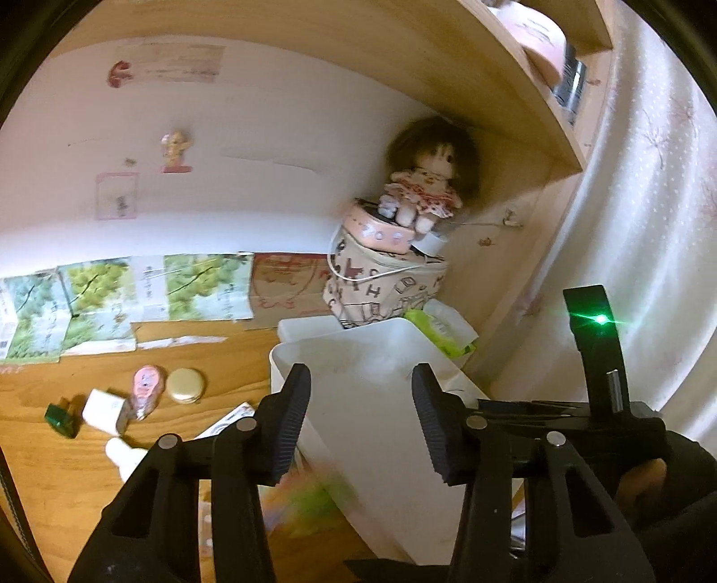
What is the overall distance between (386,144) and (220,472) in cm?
51.4

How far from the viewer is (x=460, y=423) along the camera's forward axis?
0.078 metres

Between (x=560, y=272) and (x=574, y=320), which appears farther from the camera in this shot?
(x=560, y=272)

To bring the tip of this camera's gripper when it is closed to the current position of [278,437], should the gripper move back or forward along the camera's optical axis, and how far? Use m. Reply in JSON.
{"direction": "back", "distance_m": 0.056}

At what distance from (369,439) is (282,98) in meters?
0.491

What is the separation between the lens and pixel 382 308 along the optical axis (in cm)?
48.0

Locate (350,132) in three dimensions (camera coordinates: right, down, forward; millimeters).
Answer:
(-15, -277, 396)

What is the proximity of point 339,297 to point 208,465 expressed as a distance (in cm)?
45.3

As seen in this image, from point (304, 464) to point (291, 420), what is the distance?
0.245 metres

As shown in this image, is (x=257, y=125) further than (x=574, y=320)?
Yes

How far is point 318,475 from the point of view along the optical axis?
26.3cm

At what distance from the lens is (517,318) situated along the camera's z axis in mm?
453

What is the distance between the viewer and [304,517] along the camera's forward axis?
223 millimetres

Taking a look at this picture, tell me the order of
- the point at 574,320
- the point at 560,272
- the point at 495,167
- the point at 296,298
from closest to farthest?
the point at 574,320, the point at 560,272, the point at 495,167, the point at 296,298

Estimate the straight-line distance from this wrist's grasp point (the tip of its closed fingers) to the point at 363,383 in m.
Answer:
0.301

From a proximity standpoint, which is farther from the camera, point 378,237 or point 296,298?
point 296,298

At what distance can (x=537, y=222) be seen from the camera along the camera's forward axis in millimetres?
374

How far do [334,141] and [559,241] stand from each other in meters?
0.411

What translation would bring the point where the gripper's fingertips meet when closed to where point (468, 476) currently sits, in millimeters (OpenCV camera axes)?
(31, 15, -69)

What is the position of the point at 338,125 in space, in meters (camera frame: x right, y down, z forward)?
(-0.033, -0.280, 0.378)

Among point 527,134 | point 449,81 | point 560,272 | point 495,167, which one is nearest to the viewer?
point 449,81

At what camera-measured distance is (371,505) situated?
254 mm

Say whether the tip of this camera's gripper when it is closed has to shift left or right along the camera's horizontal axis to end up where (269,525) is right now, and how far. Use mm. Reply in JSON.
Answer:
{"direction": "left", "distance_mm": 92}

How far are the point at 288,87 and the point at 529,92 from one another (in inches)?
12.33

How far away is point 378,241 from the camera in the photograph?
0.431m

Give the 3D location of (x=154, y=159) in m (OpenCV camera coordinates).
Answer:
(-0.280, -0.191, 0.262)

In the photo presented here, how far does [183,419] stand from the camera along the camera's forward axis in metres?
0.266
